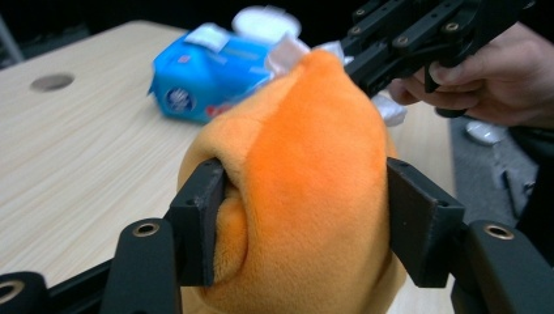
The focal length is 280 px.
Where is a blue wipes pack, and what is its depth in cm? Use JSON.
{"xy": [211, 72], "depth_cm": 29.9}
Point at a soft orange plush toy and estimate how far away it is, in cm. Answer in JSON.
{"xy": [301, 145], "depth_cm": 8.7}
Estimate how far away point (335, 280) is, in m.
0.077
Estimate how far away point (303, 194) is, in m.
0.081
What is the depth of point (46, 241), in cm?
21.8
